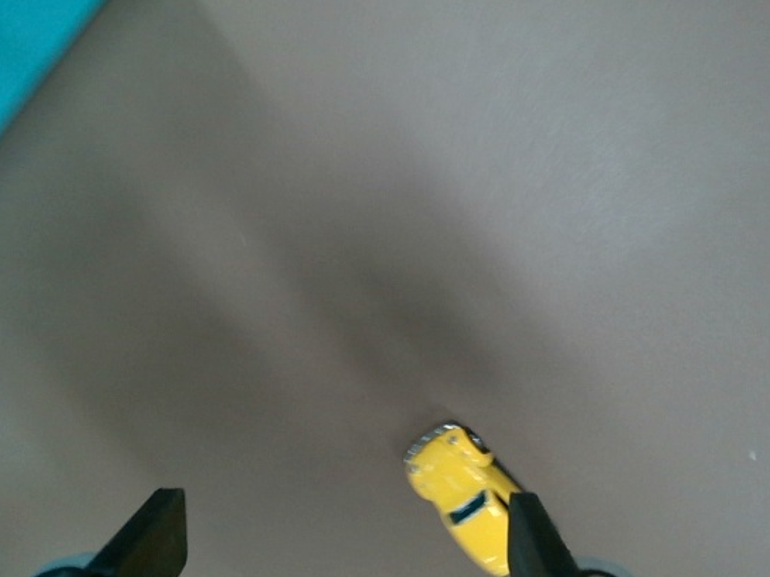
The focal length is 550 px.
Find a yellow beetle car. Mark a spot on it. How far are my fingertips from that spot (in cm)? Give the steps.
Where the fingertips would meet: pixel (349, 503), depth ≈ 16.4 cm
Yellow beetle car: pixel (453, 470), depth ≈ 31.7 cm
Forward = object depth - fingertip depth = 31.7 - 16.4 = 15.3 cm
Right of the fingertips ≈ 5.1 cm
Down from the fingertips ≈ 3.9 cm
Total distance = √(forward² + right² + down²) = √(15.3² + 5.1² + 3.9²) = 16.6 cm
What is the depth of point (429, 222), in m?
0.311
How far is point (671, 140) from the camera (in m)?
0.280
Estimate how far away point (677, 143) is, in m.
0.280
